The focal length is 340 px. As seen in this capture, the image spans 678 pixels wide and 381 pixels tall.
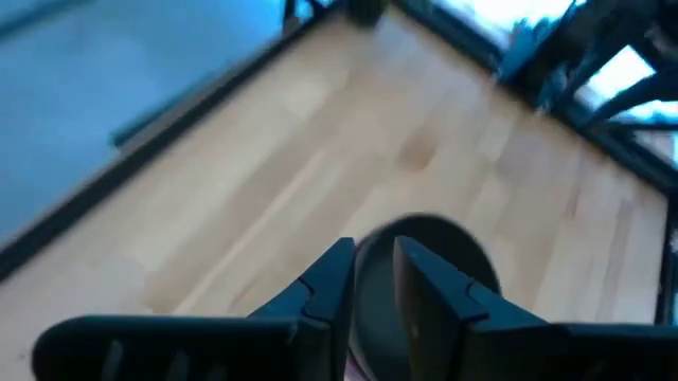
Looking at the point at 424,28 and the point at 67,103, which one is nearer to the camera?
the point at 424,28

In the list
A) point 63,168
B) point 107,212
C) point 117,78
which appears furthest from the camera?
point 117,78

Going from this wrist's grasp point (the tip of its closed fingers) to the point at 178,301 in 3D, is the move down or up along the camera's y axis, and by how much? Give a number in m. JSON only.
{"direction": "down", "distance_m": 0.097}

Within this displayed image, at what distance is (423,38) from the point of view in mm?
653

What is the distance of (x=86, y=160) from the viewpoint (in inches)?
49.14

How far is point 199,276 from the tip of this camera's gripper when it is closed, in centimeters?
33.0

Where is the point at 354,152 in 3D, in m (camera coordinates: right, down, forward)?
(0.018, -0.060, 0.506)

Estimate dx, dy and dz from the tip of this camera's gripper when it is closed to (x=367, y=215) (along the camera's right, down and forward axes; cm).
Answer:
(2.4, 1.0, 35.9)

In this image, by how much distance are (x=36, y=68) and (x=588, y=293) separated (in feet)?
6.218

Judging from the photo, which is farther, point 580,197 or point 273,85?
point 580,197

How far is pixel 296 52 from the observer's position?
1.824 ft

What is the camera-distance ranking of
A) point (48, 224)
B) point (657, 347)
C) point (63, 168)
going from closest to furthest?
1. point (657, 347)
2. point (48, 224)
3. point (63, 168)

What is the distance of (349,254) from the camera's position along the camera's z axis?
9.0 centimetres

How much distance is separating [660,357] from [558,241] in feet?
1.938

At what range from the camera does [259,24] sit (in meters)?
1.726

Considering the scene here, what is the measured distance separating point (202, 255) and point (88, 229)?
12.5 cm

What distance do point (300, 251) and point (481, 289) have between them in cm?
36.8

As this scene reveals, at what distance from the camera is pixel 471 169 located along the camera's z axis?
549 mm

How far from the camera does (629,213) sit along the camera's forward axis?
23.75 inches

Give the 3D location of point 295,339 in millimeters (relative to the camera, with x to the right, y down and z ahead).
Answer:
(-5, 15, 35)

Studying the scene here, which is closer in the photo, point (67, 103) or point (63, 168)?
point (63, 168)

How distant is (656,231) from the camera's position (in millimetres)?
602

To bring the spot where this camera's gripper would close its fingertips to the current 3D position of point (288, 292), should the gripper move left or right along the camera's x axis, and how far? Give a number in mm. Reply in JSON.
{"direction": "left", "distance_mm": 21}

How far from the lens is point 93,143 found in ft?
4.198

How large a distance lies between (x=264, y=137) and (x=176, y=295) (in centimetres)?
23.0

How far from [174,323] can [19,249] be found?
0.432 metres

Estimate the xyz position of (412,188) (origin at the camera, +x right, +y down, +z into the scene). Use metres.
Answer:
(0.104, -0.007, 0.505)
